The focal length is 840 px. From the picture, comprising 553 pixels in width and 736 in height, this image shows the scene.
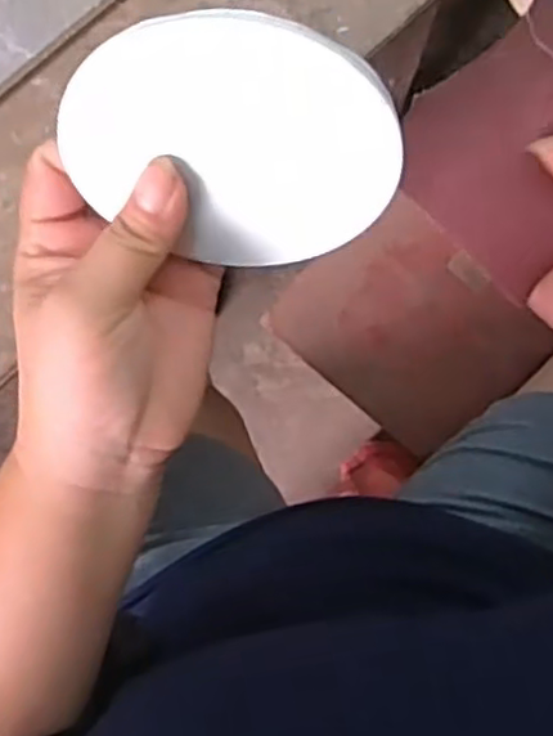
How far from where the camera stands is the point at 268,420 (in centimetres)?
109.3

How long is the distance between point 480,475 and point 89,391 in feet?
0.937

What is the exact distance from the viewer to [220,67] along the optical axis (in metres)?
0.221

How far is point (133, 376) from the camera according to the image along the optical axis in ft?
0.862

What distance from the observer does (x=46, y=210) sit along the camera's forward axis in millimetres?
271

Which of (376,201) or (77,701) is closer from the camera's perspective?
(376,201)

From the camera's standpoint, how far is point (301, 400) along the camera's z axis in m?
1.090

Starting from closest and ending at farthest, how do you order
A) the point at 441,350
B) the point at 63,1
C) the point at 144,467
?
the point at 144,467 → the point at 63,1 → the point at 441,350

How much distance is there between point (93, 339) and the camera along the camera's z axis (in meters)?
0.250

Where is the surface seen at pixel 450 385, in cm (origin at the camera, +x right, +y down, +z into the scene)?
(13.7, 1.3, 65.8)

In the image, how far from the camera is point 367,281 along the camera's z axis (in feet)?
2.167

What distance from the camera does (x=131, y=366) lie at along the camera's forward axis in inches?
10.28

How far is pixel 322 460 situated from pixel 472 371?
0.466 m

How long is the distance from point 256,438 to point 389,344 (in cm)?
45.6

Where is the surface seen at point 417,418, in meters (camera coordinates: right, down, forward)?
(0.111, 0.040, 0.664)

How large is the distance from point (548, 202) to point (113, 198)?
16.3 centimetres

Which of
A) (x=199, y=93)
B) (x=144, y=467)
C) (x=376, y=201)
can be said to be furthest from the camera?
(x=144, y=467)

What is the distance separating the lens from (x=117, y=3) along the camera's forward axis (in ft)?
1.497

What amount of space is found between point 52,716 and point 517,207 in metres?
0.248

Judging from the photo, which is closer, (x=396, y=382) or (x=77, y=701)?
(x=77, y=701)

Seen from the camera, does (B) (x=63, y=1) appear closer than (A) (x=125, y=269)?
No

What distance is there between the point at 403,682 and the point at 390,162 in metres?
0.159

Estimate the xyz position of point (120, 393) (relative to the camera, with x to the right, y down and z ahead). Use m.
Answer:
(-0.048, 0.008, 0.262)
